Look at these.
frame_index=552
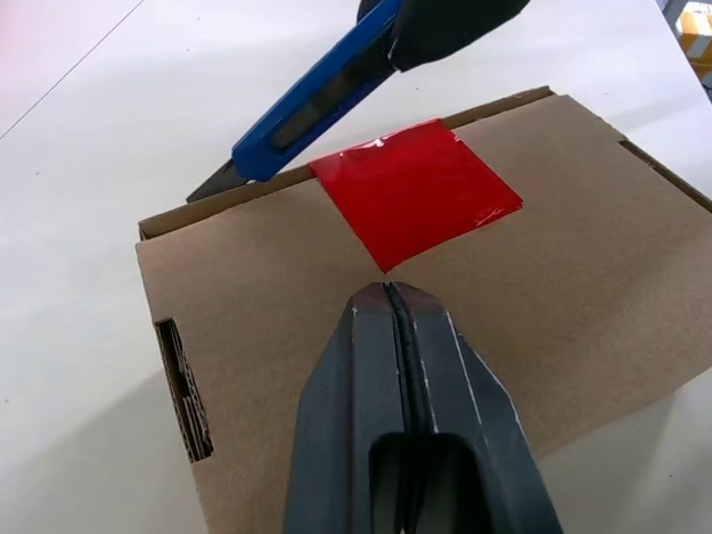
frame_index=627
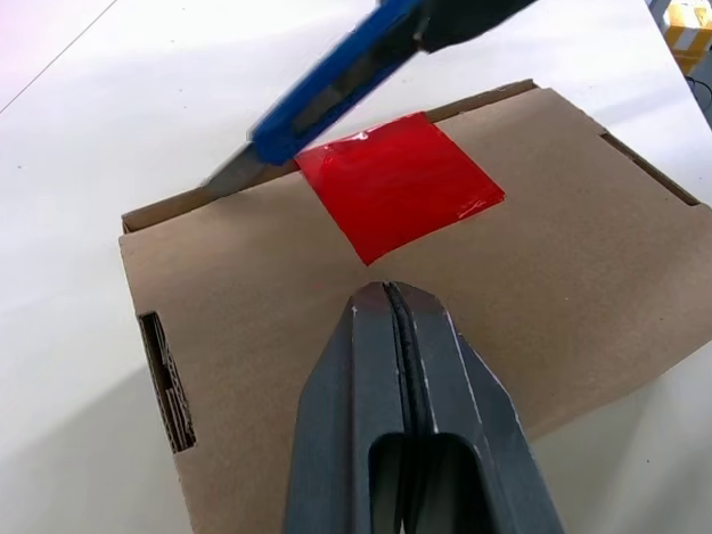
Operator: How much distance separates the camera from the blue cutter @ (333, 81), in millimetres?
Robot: about 119 millimeters
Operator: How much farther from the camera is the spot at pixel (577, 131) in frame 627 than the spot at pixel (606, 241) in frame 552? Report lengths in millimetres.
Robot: 26 millimeters
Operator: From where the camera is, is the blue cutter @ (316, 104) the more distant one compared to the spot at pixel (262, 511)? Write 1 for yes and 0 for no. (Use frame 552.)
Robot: 1
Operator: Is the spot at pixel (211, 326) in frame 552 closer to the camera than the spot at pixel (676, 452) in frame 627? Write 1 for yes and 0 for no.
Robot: 1
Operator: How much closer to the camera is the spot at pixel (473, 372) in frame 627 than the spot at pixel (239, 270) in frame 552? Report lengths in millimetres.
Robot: 47 millimeters
